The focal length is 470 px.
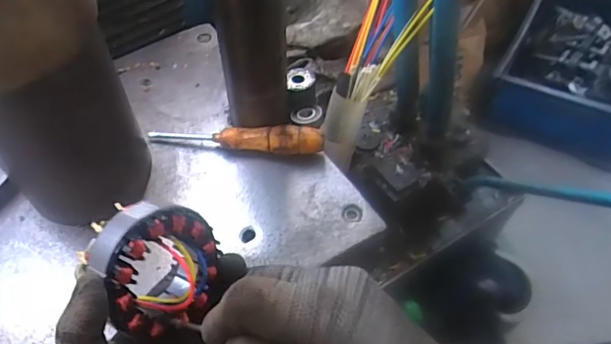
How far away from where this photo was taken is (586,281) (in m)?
0.864

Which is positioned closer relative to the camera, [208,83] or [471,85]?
[208,83]

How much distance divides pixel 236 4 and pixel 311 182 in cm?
18.5

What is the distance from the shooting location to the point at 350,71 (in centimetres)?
56.5

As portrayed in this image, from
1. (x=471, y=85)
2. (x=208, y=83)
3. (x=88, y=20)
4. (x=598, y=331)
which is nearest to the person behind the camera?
(x=88, y=20)

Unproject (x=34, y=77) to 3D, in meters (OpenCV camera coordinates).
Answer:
(-0.180, -0.063, 0.304)

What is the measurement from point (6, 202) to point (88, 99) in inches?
7.24

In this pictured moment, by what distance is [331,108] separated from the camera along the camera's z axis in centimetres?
56.5

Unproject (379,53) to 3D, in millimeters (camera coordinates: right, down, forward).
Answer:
(82, -132, 549)

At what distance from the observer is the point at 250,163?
499mm

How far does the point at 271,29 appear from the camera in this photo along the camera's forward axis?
0.419 meters

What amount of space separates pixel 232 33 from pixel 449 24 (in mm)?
209

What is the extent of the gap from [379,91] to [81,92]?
436 mm

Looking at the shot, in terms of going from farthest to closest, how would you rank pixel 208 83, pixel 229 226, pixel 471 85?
pixel 471 85 → pixel 208 83 → pixel 229 226

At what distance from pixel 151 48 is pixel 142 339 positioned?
0.425 metres

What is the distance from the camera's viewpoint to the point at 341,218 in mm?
464

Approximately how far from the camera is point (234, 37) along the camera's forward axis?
424mm

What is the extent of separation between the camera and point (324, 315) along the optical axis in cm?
20.8

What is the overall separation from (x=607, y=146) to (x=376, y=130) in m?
0.622

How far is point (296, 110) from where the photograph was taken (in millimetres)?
528

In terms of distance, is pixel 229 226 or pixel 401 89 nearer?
pixel 229 226

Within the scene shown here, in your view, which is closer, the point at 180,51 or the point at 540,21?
the point at 180,51

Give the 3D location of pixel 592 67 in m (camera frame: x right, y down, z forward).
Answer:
(0.581, -0.211, 1.040)
